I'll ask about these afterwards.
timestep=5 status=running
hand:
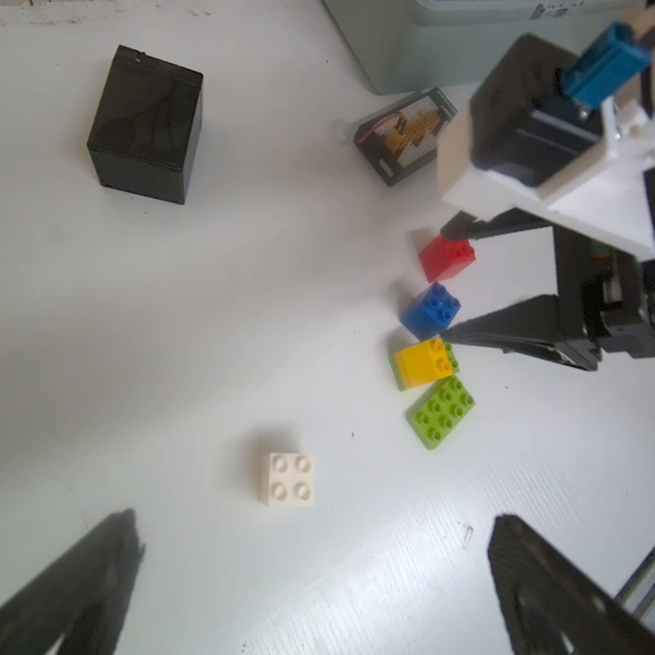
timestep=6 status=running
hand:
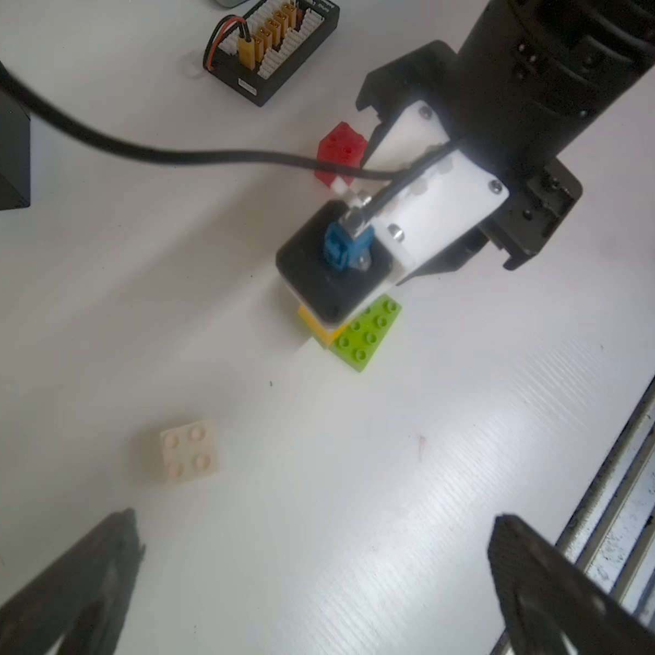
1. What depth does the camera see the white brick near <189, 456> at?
22.1 cm or so.
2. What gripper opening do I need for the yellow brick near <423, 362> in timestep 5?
Something like 4.2 cm.
